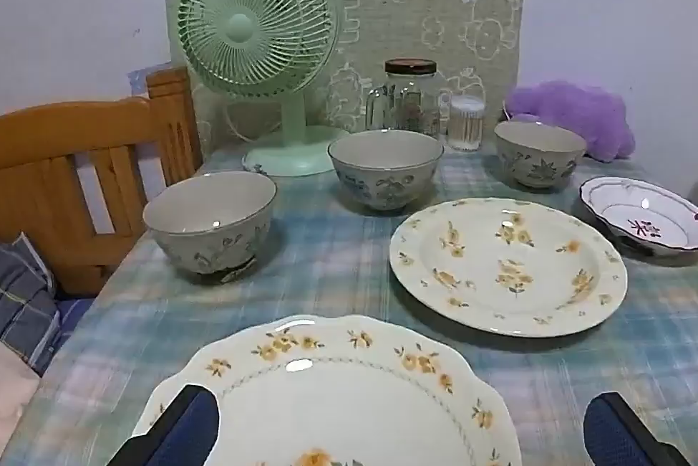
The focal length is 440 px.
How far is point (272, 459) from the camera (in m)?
0.229
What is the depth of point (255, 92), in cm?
50.0
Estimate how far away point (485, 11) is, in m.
0.615
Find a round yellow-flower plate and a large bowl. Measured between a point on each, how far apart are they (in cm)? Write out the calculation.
Round yellow-flower plate: pixel (520, 268), depth ~ 39.1 cm
Large bowl: pixel (209, 213), depth ~ 40.0 cm
Offset in the image plane ~ 30.0 cm
Depth offset = 40.0 - 39.1 = 0.9 cm
Total distance = sqrt(offset in the image plane**2 + depth offset**2) = sqrt(30.0**2 + 0.9**2) = 30.0 cm
